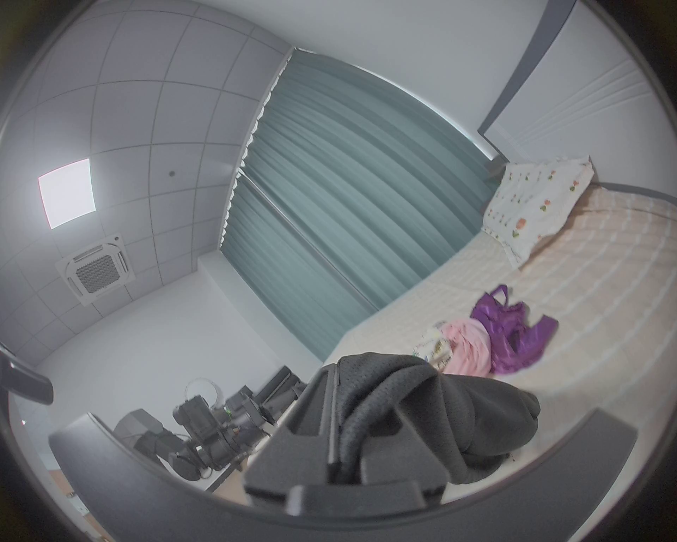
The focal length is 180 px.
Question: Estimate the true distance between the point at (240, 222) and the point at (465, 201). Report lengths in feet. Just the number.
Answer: 9.2

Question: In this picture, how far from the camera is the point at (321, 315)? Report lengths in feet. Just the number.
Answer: 8.1

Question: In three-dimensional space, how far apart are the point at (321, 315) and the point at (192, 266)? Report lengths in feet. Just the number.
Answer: 8.3

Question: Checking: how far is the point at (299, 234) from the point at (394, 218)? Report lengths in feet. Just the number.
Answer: 3.6

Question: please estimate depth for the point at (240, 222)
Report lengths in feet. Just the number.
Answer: 8.2

